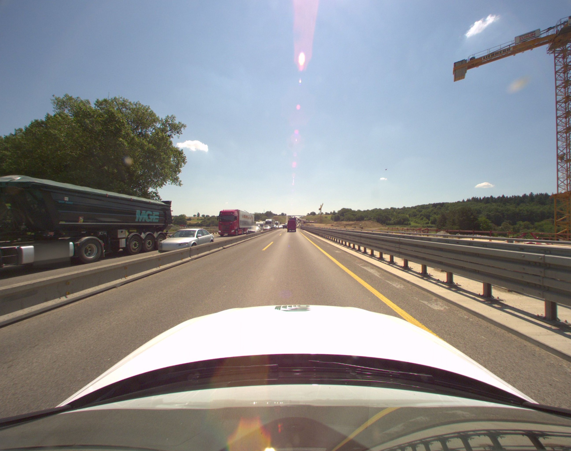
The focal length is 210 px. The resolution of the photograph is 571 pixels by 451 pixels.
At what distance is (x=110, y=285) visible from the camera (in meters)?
5.29

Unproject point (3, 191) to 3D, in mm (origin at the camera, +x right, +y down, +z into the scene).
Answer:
(-8657, -975, 6476)

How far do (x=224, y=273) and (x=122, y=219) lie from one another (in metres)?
7.97

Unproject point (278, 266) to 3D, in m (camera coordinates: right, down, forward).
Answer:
(-0.43, 1.58, 8.16)

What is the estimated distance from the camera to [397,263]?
8.07 meters

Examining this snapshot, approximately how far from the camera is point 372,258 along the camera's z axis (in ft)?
30.6

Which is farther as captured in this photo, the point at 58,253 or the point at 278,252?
the point at 278,252

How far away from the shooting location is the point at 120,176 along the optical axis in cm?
3464

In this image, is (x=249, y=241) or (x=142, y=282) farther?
(x=249, y=241)

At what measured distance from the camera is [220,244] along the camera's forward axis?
13783 millimetres

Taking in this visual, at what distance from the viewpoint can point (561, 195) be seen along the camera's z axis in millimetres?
34100

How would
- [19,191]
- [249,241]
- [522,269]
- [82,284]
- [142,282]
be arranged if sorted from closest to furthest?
[522,269], [82,284], [142,282], [19,191], [249,241]

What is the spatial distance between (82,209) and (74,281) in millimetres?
6429

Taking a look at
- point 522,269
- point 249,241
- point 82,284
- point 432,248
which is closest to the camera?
point 522,269

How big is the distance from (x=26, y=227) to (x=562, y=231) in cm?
5922

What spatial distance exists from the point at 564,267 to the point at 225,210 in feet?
108

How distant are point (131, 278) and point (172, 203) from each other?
11048 mm

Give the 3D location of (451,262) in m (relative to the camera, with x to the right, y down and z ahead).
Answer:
(3.64, 0.84, 4.79)

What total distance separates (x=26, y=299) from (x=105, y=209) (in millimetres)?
7934

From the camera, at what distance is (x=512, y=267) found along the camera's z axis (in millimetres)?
3463

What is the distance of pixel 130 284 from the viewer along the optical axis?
5792mm

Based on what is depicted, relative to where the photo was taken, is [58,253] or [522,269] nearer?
[522,269]

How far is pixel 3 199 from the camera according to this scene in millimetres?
6440
